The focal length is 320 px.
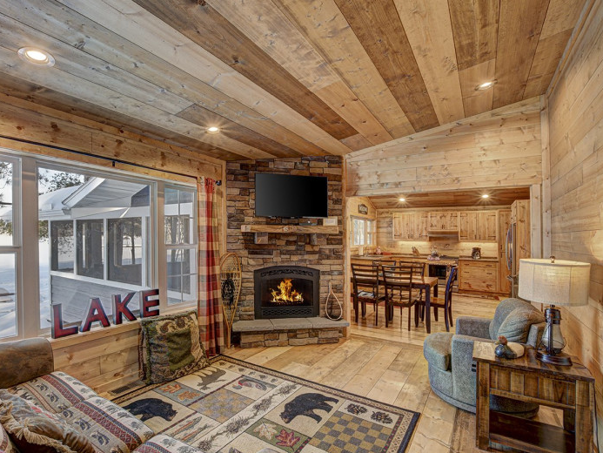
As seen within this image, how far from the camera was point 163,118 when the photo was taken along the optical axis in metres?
2.80

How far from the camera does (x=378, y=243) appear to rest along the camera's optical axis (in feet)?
31.0

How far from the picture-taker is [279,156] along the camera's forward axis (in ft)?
14.1

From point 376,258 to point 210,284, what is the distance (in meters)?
5.57

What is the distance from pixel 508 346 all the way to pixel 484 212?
636cm

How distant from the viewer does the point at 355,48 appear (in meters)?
2.08

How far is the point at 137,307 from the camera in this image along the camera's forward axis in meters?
3.42

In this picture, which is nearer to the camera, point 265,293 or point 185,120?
point 185,120

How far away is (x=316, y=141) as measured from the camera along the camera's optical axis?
3.80m

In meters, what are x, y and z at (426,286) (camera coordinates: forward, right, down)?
(4.86, 1.84, 0.88)

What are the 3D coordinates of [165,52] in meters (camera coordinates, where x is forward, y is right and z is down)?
(1.90, -0.82, -1.05)

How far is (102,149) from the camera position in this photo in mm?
2867

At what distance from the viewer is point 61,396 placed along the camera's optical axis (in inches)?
75.8

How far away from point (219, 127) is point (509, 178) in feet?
10.4

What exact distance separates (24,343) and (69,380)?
41 cm

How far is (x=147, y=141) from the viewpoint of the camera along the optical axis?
3.27 metres

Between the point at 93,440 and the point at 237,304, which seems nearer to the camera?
the point at 93,440

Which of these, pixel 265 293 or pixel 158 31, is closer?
pixel 158 31

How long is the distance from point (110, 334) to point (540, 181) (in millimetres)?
4604

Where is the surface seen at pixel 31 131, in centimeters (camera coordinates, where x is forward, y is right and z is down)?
(238, -210, -74)

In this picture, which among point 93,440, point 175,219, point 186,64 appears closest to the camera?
point 93,440

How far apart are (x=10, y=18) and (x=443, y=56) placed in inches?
103

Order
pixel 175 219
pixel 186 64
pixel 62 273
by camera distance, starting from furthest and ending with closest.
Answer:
1. pixel 175 219
2. pixel 62 273
3. pixel 186 64
